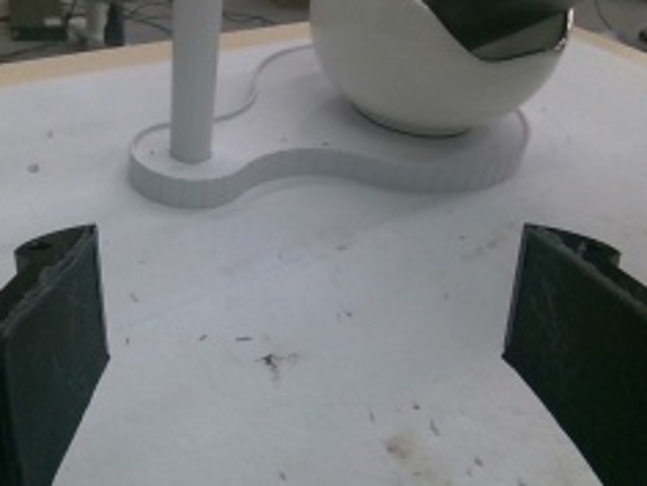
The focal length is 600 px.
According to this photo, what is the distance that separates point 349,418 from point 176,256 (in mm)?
99

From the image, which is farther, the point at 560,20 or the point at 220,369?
the point at 560,20

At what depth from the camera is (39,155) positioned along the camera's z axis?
0.935ft

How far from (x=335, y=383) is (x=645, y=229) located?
21.4cm

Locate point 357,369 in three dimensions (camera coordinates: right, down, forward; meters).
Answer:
(0.012, 0.045, 0.216)

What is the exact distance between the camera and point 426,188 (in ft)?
1.05

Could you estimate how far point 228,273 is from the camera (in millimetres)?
243

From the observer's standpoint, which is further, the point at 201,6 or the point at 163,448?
the point at 201,6

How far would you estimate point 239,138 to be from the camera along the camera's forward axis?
1.003ft

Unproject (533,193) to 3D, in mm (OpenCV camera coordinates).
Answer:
(114, -27, 343)

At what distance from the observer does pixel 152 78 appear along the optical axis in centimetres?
37.5

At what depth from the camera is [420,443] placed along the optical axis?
19.7 cm

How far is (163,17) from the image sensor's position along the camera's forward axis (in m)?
2.24

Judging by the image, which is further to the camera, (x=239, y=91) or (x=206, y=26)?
(x=239, y=91)

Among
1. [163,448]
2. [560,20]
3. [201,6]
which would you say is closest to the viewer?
[163,448]

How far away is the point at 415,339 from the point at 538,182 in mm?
164

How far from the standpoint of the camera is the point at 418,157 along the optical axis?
323 mm

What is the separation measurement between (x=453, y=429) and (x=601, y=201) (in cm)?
20.2

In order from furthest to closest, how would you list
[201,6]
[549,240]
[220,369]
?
[201,6], [220,369], [549,240]

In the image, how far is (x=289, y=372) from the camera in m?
0.21

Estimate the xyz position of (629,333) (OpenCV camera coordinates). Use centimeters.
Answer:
(3.9, 1.2, 8.0)

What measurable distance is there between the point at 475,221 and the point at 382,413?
13.8cm

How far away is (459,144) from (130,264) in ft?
0.65
